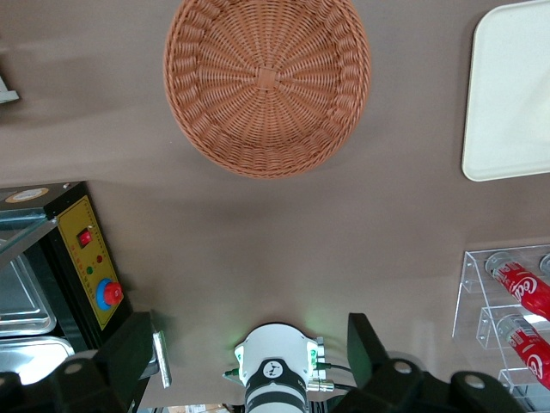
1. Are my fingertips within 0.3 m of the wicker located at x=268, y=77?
Nope
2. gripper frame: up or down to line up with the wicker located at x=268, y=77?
Up
